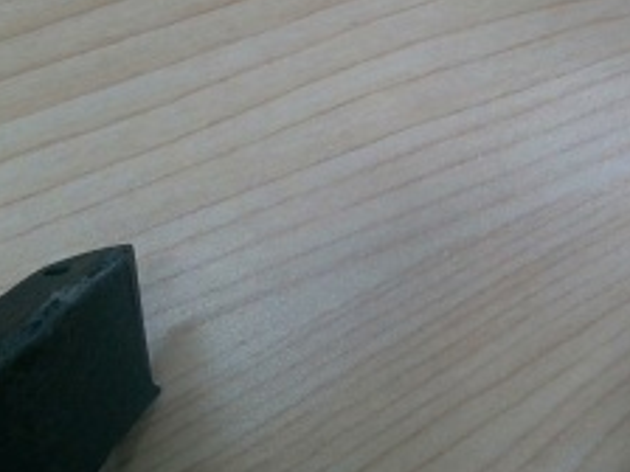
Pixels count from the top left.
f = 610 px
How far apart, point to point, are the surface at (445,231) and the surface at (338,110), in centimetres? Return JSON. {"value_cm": 3.3}
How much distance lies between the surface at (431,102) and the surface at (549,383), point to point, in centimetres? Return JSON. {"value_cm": 5.8}
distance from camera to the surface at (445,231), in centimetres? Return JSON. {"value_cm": 10.7}
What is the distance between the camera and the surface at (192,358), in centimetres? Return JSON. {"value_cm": 10.2}
